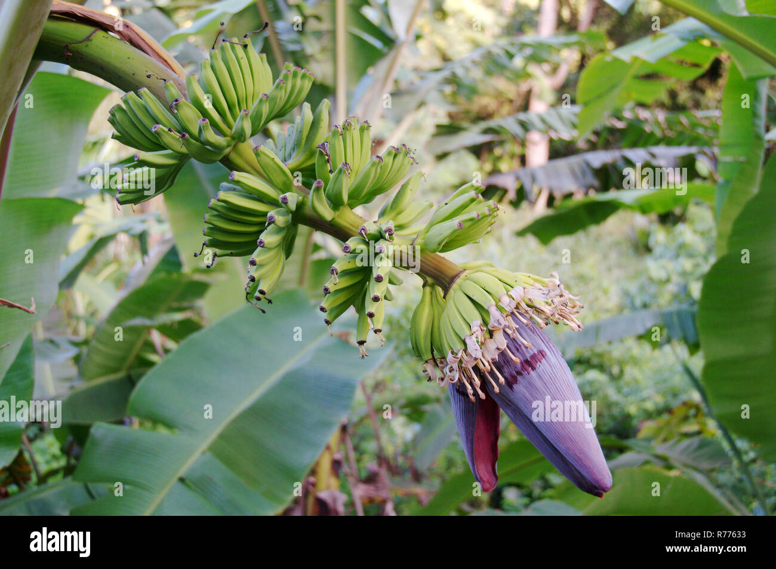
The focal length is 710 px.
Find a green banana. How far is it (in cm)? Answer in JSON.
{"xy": [256, 187], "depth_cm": 85.2}
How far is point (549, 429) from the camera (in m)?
0.771
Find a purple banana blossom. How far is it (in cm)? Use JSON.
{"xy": [525, 414], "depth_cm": 78.7}
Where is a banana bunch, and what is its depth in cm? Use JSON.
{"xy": [209, 113], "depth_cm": 86.0}
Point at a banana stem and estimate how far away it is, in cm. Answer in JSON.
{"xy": [241, 156], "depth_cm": 88.7}
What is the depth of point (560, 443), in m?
0.776
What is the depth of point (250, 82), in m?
0.991
